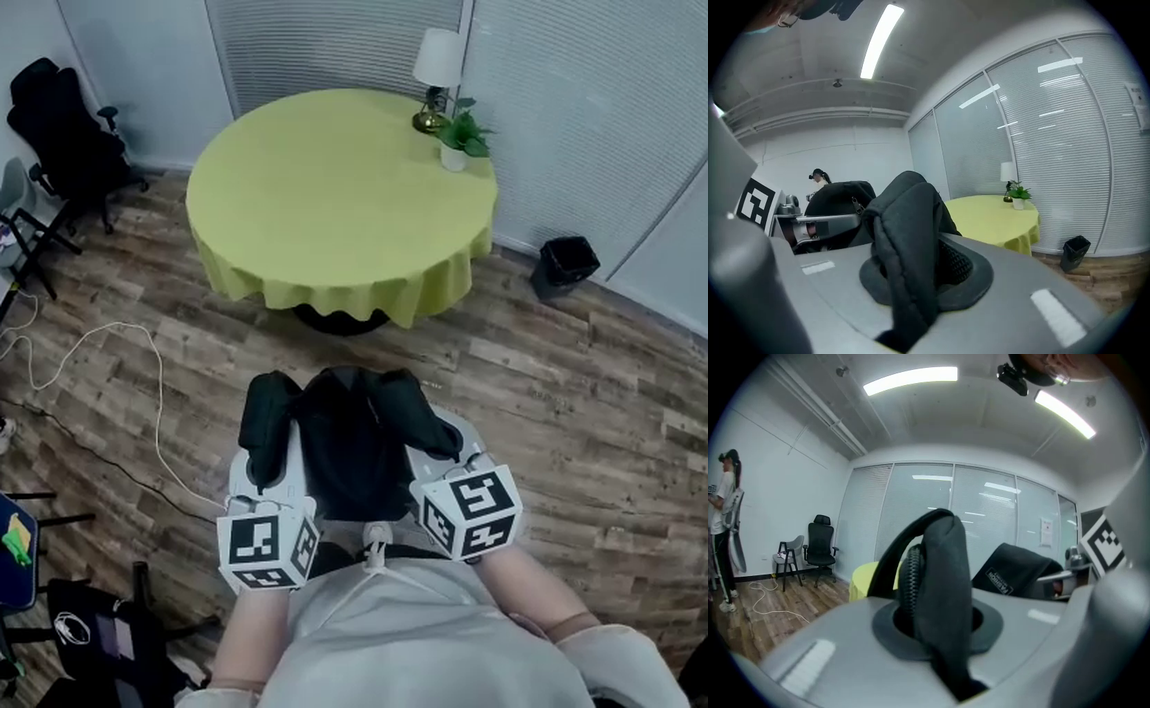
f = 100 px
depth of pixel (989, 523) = 5 ft.
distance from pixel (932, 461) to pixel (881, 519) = 4 ft.
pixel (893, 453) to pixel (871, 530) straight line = 5 ft.
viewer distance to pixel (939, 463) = 5 ft.
